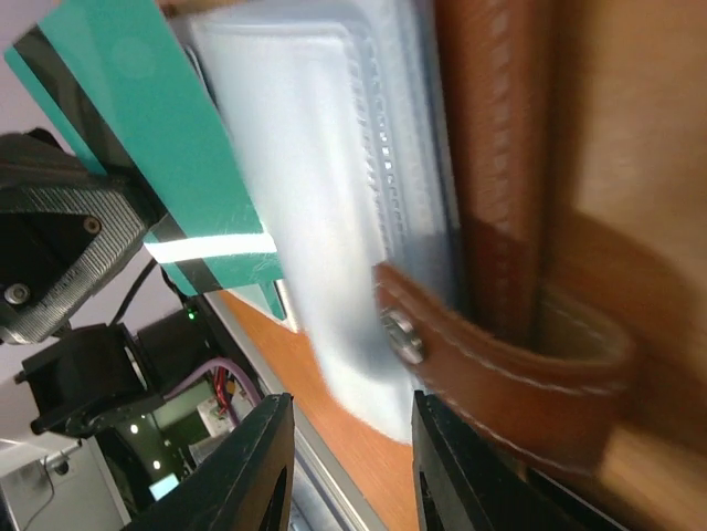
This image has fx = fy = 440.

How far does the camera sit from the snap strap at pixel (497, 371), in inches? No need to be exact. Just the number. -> 2
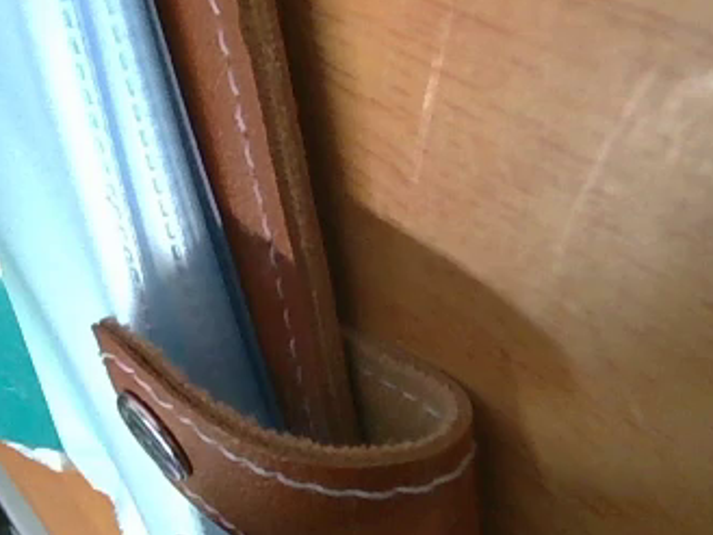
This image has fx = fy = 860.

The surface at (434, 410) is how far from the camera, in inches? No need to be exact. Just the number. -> 3
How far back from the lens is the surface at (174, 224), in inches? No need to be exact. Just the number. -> 3
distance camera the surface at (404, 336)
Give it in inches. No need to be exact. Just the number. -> 3
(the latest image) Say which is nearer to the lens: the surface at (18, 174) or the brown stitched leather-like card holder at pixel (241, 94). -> brown stitched leather-like card holder at pixel (241, 94)
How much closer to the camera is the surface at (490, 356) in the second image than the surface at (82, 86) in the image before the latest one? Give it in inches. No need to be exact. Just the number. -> 2
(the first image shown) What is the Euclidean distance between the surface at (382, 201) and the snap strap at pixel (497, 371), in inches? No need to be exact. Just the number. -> 1
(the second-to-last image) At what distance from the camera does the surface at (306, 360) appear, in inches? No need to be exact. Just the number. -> 8
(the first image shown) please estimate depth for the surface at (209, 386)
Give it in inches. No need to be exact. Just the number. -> 16
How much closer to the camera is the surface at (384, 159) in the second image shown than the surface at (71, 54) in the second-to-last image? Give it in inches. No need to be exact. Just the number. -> 2
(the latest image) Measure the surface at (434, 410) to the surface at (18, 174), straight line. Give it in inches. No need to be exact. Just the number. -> 2
